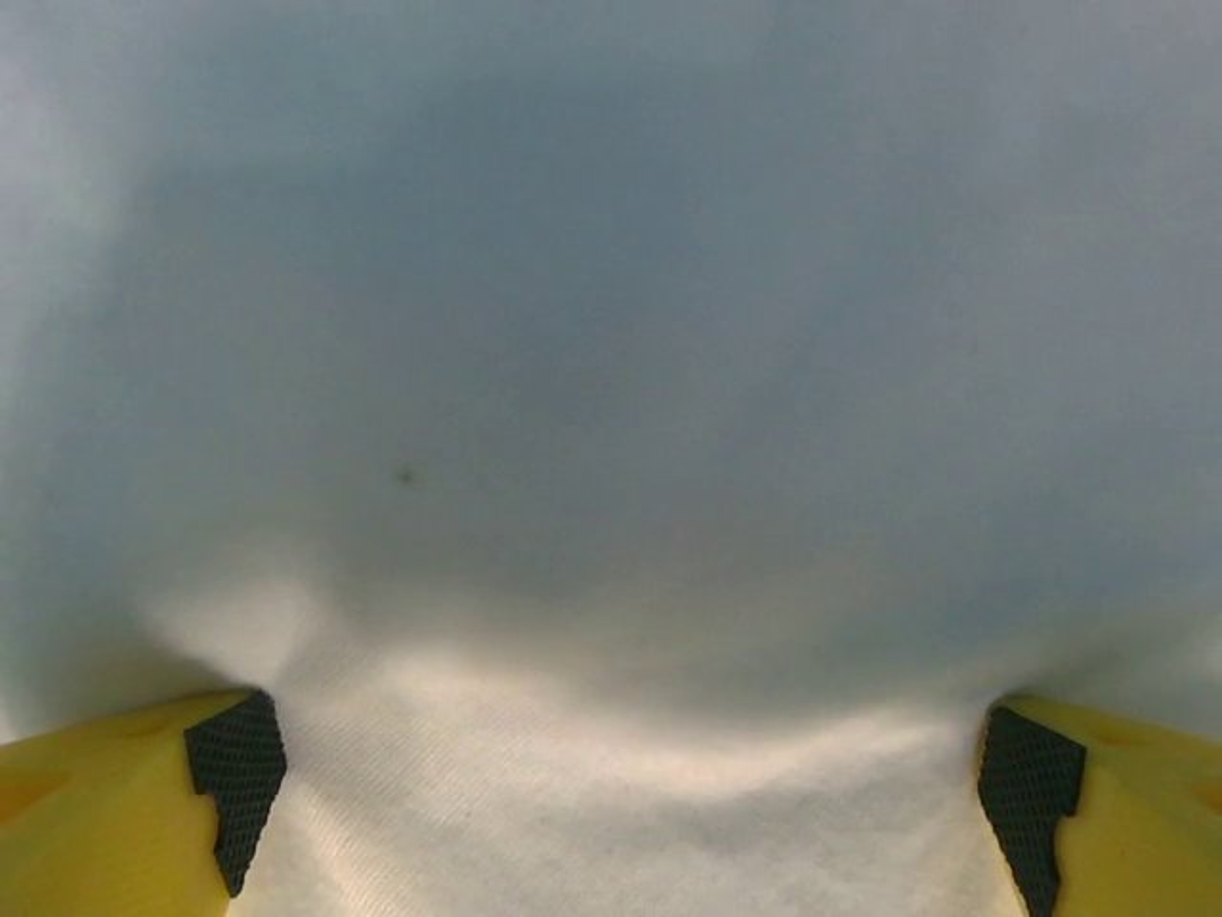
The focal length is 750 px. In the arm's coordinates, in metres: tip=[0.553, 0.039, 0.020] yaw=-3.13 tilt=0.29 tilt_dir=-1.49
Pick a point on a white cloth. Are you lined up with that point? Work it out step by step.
White cloth: at (638, 405)
Spot straight below the gripper: (622, 710)
Error right in the picture ~ 0.002 m
Error up in the picture ~ 0.040 m
Picture right, in the arm's axes = (cos(yaw), sin(yaw)) = (cos(-3.13), sin(-3.13)) = (-1.000, -0.012)
Picture up, in the arm's axes = (-sin(yaw), cos(yaw)) = (0.012, -1.000)
Move = error right * picture right + error up * picture up = 0.002 * (-1.000, -0.012) + 0.040 * (0.012, -1.000) = (-0.002, -0.040) m
Goal = tip + move = (0.553, 0.039) + (-0.002, -0.040) = (0.551, -0.001) m
Length of the move = sqrt((-0.002)**2 + (-0.040)**2) = 0.040 m
Lined up (within 0.02 m)? 0.040 >= 0.02, so no
